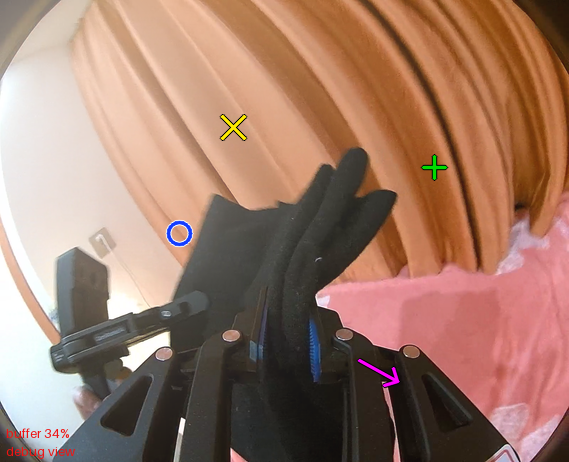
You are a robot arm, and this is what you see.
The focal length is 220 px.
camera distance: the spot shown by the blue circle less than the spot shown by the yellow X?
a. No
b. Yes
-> a
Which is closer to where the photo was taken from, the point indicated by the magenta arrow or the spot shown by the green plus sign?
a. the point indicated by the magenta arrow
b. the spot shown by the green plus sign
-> a
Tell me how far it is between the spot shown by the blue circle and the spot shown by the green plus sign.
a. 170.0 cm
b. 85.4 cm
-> b
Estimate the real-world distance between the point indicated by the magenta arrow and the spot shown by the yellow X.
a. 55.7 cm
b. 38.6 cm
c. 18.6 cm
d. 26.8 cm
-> a
